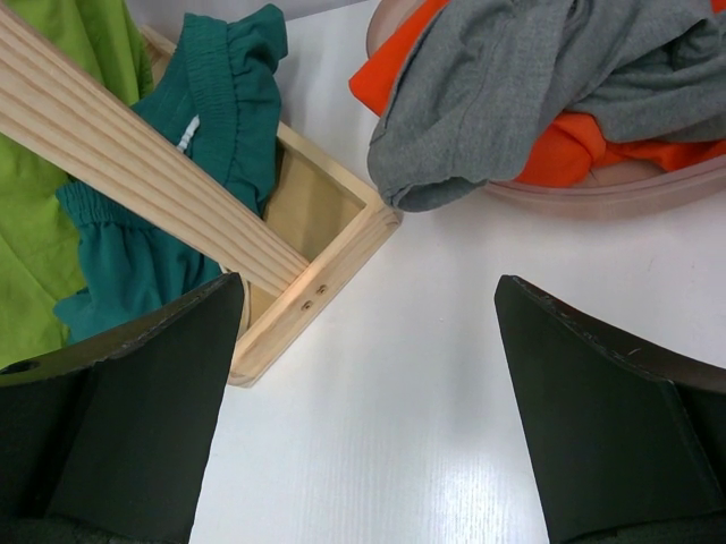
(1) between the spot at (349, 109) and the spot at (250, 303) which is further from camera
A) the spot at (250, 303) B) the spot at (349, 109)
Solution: B)
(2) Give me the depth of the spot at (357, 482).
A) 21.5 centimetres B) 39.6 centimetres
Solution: B)
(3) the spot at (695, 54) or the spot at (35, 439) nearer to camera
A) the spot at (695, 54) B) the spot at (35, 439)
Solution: B)
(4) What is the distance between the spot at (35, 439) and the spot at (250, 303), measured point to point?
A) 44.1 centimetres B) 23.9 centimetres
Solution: A)
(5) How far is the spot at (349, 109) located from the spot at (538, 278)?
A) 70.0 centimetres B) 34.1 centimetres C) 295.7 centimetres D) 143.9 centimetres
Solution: B)
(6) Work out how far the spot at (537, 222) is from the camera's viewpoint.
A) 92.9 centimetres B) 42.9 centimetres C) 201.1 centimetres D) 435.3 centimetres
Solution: B)
